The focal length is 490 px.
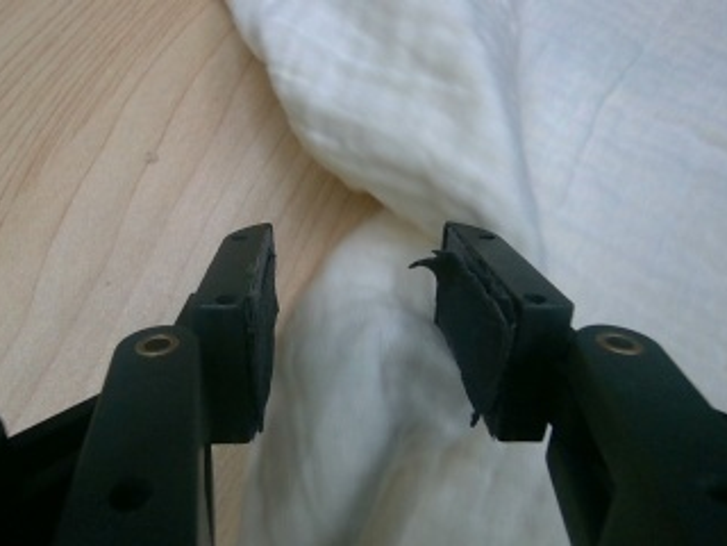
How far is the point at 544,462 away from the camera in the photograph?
121mm

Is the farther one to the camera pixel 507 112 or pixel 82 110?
pixel 82 110

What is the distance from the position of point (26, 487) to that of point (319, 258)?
3.54 inches

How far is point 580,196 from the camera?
154mm

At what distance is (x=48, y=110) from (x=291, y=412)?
0.122 m

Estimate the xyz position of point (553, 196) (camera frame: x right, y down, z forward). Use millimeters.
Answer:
(56, -23, 153)

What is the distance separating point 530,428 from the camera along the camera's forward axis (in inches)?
3.28

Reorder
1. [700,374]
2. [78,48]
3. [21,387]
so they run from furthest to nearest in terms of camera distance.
[78,48] > [700,374] > [21,387]

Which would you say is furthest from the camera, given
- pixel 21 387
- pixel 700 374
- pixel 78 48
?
pixel 78 48

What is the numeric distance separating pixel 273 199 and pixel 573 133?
0.099m

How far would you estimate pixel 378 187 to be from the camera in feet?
0.413

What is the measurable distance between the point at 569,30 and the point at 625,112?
0.039m

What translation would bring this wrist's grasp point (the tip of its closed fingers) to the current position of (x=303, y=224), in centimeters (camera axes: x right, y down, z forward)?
(-1.8, -1.6, 2.9)

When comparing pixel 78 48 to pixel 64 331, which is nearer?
pixel 64 331

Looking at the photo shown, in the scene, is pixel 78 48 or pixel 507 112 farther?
pixel 78 48

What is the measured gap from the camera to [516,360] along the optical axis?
0.078 meters

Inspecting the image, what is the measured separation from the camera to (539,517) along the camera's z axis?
4.62 inches

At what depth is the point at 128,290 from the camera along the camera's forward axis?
12.7 centimetres

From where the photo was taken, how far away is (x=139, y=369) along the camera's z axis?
6.6 cm

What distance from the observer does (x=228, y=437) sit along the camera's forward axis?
3.17 inches

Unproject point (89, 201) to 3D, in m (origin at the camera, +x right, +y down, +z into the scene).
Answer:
(-0.079, -0.021, 0.136)

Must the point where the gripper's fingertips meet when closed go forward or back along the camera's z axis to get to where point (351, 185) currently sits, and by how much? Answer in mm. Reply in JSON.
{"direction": "forward", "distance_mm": 30}

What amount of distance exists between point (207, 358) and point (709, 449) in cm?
6.5

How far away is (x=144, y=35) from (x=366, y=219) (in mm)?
103

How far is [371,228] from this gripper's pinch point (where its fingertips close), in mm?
26

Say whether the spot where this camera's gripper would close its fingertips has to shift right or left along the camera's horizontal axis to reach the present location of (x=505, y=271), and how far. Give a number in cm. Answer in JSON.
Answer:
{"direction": "right", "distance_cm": 2.4}

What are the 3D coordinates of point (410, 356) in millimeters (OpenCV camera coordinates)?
(10, 18, 110)
